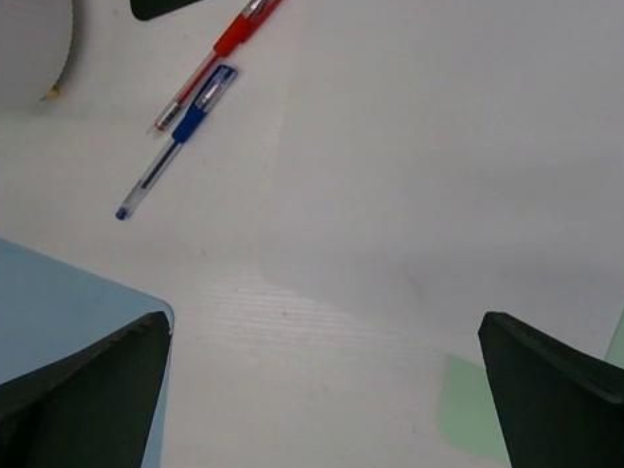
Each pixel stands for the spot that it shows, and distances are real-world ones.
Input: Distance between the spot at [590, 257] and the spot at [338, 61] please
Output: 7.1 inches
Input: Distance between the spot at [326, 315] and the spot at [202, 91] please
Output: 6.7 inches
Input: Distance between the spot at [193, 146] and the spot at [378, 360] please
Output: 7.6 inches
